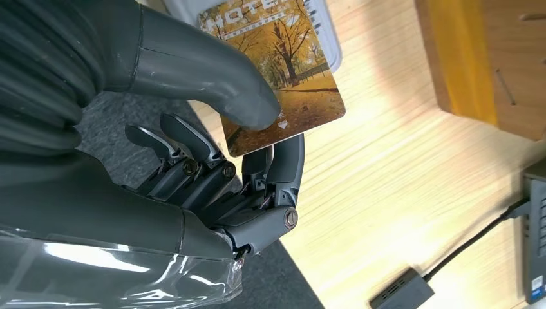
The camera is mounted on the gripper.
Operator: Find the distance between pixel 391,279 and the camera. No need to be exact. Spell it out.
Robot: four hundred five millimetres
